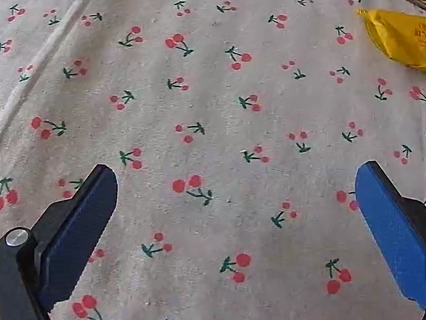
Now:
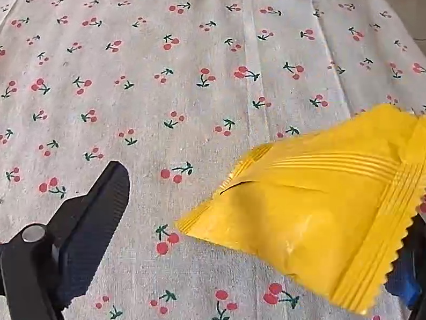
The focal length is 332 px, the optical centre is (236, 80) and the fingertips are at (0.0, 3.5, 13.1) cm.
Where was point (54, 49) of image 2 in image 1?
[198, 1]
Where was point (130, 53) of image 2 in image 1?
[299, 36]
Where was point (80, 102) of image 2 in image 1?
[237, 80]
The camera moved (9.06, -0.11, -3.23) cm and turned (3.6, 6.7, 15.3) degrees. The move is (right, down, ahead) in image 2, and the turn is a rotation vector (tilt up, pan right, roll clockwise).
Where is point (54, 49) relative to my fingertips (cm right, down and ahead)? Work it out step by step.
In image 1: (198, 1)
Lens distortion: too large to triangulate
Depth ≈ 24.6 cm
Right of the camera ≈ -15.2 cm
Down from the camera ≈ -2.6 cm
Offset = (right, down, depth) − fingertips = (-15.2, -2.6, 24.6) − (0.0, 3.5, 13.1) = (-15.2, -6.1, 11.5) cm
Is that point where the fingertips would close? no
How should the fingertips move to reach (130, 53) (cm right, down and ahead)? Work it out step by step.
In image 1: (299, 36)
Lens distortion: small
Without the rotation = (299, 36) rotated by (-3.6, -6.7, -15.3) degrees = (249, 48)
Shift in x = 249 − 130 = 119 px
Pixels from centre = 249 − 236 = 13 px
Depth = (focal length × move right − pixels from centre × move ahead) / shift = (332 × 9.06 − 13 × (-3.23)) / 119 = (3007.92 − (-41.99)) / 119 = 3049.91 / 119 = 25.6 cm
Right of the camera ≈ -8.5 cm
Down from the camera ≈ -2.1 cm
Offset = (right, down, depth) − fingertips = (-8.5, -2.1, 25.6) − (0.0, 3.5, 13.1) = (-8.5, -5.6, 12.5) cm
Is that point where the fingertips would close? no
